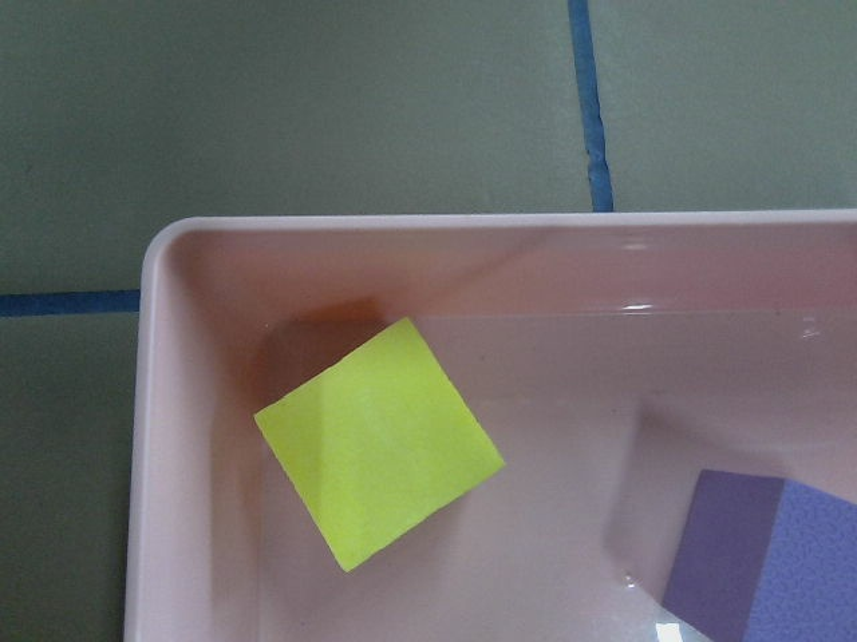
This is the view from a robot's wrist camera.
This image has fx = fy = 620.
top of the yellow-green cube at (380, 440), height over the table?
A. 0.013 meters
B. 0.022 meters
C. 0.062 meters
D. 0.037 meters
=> C
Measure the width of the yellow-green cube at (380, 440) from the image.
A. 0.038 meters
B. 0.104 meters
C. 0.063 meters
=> C
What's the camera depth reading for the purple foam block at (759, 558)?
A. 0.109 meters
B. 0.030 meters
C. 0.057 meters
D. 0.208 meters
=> D
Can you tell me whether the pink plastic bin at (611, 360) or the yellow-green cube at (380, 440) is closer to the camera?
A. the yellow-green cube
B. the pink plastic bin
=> A
